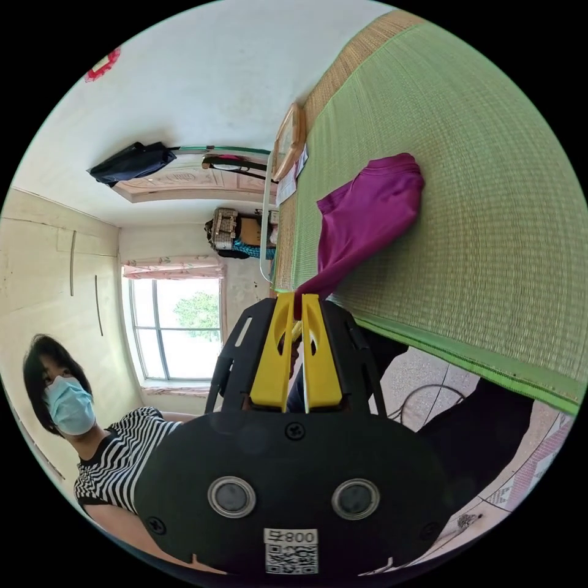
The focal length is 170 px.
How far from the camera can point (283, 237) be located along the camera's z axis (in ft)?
3.198

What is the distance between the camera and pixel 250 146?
40.29 inches

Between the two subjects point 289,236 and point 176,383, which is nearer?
point 289,236

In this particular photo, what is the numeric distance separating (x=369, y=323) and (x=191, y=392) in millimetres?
4505

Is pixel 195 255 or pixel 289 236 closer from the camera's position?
pixel 289 236

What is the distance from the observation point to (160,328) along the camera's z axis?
3187mm

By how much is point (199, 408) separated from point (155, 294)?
115.03 inches

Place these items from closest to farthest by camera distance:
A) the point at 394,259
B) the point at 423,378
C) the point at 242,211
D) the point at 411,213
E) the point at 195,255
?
the point at 411,213 < the point at 394,259 < the point at 423,378 < the point at 242,211 < the point at 195,255

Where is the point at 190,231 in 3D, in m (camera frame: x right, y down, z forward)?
(-2.117, -1.317, 2.858)

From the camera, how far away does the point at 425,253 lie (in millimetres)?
219

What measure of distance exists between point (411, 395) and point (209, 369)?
166.63 inches

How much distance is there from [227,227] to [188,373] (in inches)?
142.79

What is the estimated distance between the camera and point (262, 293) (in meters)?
3.570

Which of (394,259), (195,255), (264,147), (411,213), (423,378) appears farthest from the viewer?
(195,255)

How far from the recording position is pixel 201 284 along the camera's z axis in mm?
3255

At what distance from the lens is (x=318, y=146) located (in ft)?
1.778

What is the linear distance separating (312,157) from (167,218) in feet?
10.371

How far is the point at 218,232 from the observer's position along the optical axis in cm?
230.5

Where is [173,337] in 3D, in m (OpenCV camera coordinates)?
(-2.875, 0.925, 3.322)

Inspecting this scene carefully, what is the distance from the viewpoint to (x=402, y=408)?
79.9cm

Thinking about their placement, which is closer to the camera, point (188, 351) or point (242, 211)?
point (242, 211)

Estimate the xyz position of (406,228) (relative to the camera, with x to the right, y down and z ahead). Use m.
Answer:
(0.184, -0.117, 0.240)

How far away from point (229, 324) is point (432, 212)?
3750mm
